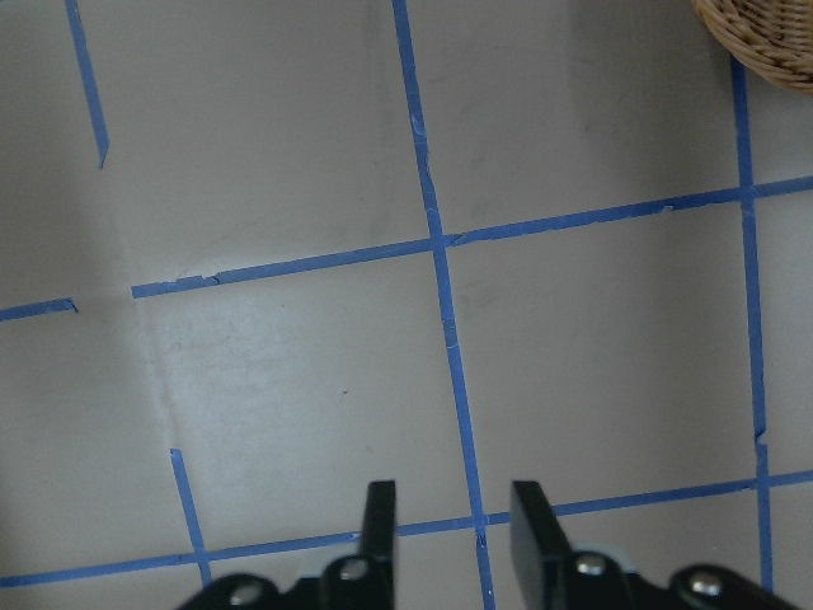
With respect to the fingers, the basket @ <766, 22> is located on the right.
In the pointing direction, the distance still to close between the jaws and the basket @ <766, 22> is 28 centimetres.
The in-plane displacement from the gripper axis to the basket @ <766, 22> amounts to 24 centimetres right and 24 centimetres up.
